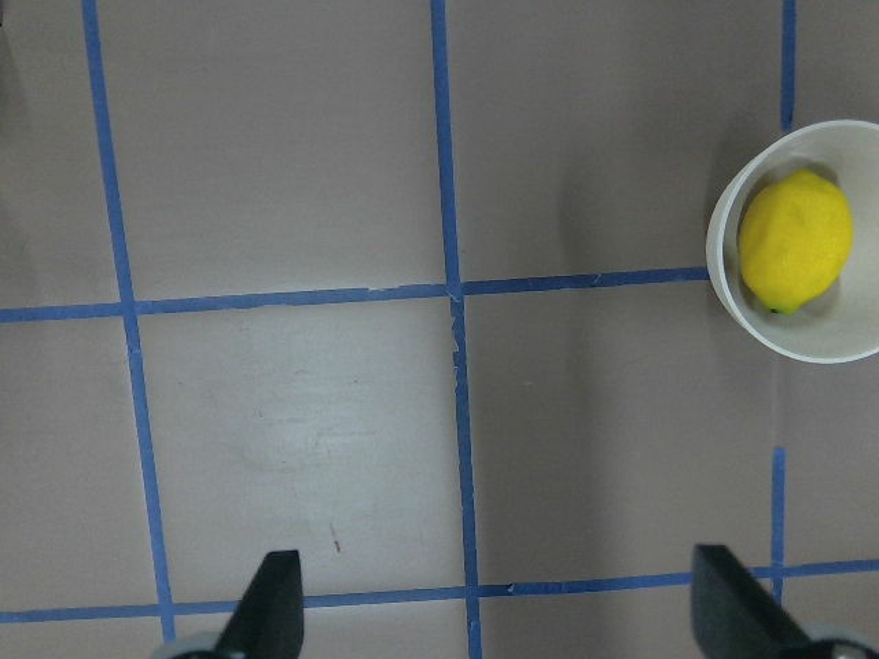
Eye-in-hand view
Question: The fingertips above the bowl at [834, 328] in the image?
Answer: Nope.

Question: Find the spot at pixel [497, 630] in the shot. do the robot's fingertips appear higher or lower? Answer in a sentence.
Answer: The robot's fingertips are higher in the shot.

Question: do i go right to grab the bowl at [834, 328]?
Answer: Yep.

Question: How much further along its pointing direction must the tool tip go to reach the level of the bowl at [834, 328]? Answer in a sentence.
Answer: Only counting the approach direction, the bowl at [834, 328] is forward of the fingertip plane by 28.7 centimetres.

